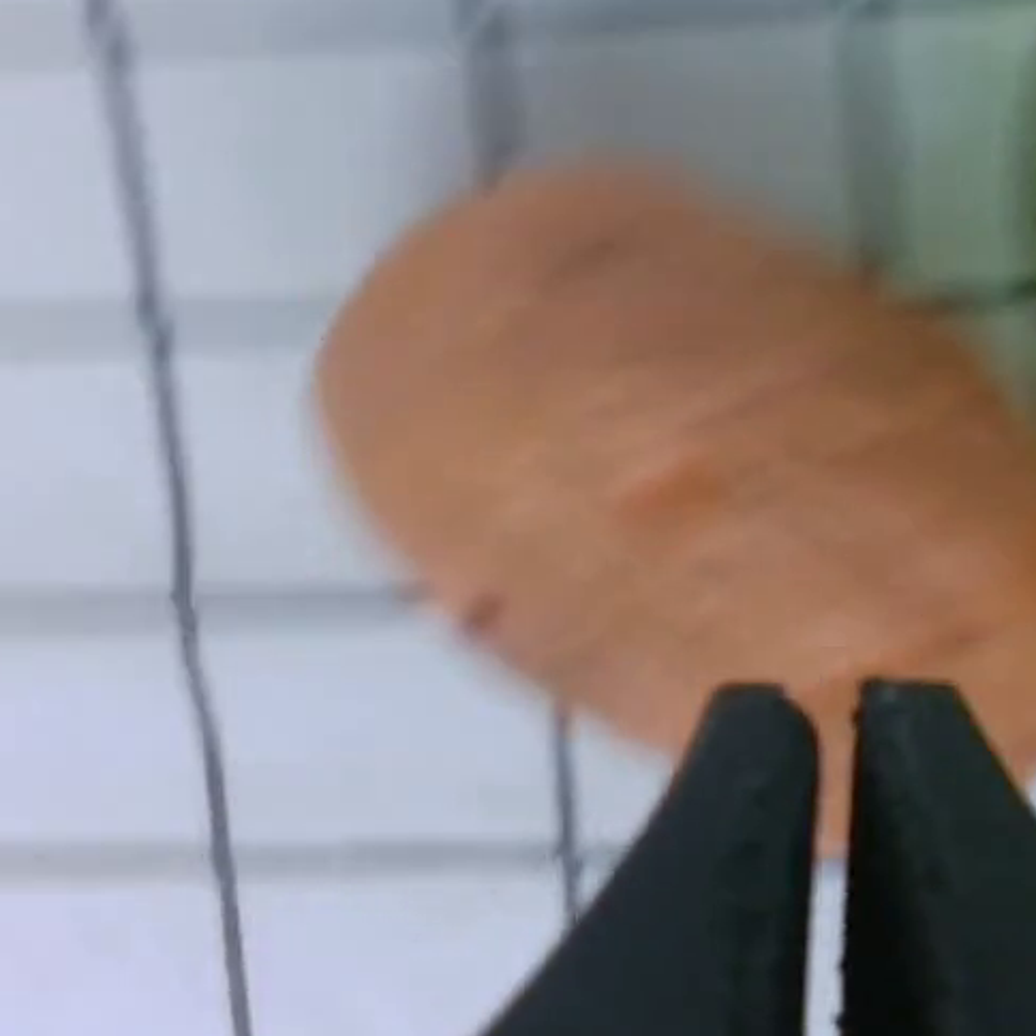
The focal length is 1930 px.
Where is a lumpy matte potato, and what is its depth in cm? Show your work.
Pixel: (705, 476)
Edges: (597, 715), (838, 271)
Apparent size = sqrt((838 - 597)^2 + (715 - 271)^2) = 505 px
True size: about 5.4 cm
Depth = focal length * true size / apparent size = 1930 * 5.4 / 505 = 20.6 cm
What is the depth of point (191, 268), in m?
0.248
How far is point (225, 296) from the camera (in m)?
0.249
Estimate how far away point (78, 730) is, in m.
0.264
